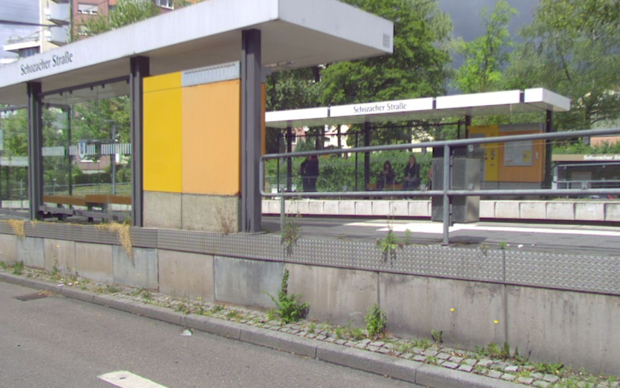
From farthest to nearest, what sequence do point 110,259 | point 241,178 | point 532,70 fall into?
point 532,70
point 110,259
point 241,178

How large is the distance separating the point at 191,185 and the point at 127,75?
3.47 metres

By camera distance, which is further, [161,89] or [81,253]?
[81,253]

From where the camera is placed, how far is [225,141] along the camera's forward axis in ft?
21.1

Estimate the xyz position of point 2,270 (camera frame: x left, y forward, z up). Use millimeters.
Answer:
(5785, 10061, -1397)

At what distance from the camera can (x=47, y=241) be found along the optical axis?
376 inches

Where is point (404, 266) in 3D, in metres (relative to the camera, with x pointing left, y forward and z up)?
(-0.84, 4.87, -0.63)

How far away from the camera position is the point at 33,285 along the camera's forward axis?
8609 mm

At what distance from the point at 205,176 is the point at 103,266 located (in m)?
2.74

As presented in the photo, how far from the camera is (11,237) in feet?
34.7

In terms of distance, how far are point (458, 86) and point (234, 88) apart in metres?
59.1

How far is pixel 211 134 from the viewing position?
6.62 meters

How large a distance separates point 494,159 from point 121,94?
10.1 m

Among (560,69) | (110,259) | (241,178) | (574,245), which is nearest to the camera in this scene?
(574,245)

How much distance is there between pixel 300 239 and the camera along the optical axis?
565 cm

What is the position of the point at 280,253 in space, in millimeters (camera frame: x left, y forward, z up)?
(323, 5862, -623)

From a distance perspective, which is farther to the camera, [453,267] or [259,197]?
[259,197]

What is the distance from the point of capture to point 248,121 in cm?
616

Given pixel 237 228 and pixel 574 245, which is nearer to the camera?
pixel 574 245

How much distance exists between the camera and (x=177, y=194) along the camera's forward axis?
7088mm

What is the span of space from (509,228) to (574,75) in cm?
3488

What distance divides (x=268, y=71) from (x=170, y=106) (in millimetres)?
1489

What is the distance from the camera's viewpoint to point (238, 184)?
6.38m
